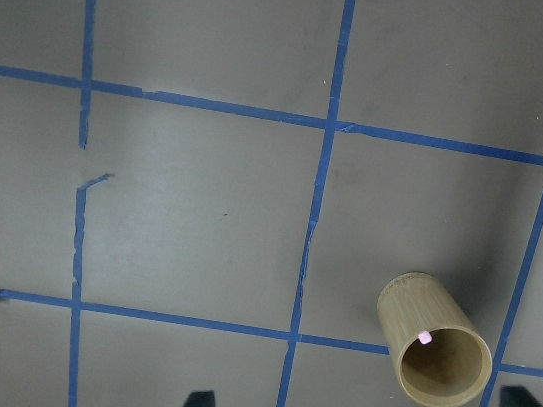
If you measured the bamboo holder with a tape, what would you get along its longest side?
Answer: 5.6 inches.
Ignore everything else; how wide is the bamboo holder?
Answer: 3.1 inches.
